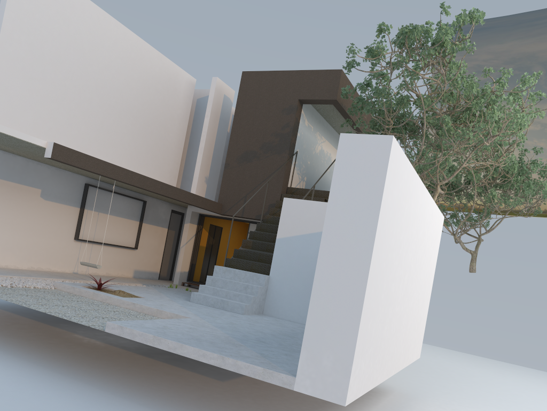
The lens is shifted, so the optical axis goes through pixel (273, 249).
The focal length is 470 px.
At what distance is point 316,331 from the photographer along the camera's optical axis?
4.19m

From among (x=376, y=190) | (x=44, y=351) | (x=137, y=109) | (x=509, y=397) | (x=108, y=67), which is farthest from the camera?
(x=137, y=109)

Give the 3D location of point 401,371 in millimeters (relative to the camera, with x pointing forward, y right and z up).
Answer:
(9857, 2674, -2535)

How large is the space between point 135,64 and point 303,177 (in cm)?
498

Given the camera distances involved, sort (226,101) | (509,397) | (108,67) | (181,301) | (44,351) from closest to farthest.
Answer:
(44,351)
(181,301)
(509,397)
(108,67)
(226,101)

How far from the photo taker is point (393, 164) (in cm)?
423

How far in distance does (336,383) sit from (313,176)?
9.52 m

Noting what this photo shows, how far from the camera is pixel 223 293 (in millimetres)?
8687

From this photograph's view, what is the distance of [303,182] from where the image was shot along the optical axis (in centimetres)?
1247

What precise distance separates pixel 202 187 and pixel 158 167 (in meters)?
1.28

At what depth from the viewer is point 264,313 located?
889cm

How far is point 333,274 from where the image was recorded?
418 centimetres

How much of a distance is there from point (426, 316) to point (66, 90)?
27.5 ft

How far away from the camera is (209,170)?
13.3m

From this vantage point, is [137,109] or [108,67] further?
[137,109]

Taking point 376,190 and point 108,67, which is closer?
point 376,190

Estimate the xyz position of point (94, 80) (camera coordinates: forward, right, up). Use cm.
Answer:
(1040, -394, 373)

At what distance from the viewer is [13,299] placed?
621cm

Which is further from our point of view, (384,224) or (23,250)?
(23,250)

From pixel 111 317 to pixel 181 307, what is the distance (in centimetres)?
157

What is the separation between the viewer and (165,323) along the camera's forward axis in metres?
5.84

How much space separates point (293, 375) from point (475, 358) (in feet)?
39.3

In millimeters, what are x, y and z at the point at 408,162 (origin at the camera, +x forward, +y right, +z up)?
(4770, 1364, 880)
